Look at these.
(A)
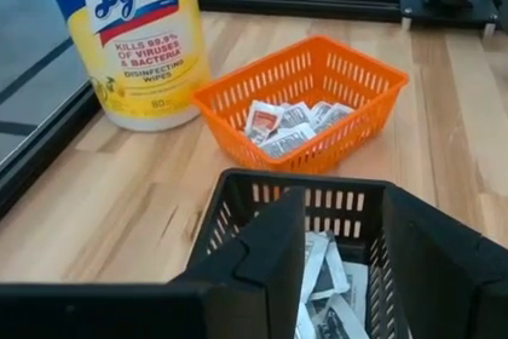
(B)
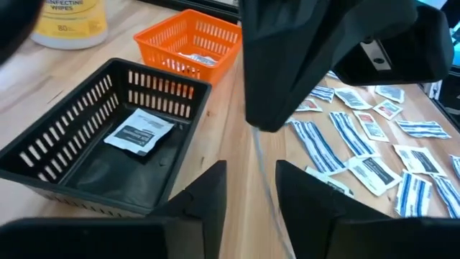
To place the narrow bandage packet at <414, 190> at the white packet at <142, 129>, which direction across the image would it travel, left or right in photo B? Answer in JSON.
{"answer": "left"}
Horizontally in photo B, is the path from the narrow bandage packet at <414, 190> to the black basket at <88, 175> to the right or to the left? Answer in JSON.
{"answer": "left"}
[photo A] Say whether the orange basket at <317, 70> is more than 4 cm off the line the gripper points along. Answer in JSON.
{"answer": false}
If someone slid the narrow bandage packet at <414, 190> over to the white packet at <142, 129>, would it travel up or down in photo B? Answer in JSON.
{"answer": "up"}
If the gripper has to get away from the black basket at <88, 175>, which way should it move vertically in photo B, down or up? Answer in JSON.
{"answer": "up"}
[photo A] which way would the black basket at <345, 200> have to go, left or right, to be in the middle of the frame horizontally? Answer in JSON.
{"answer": "left"}
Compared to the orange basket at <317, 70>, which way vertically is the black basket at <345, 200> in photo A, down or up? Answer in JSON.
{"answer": "down"}
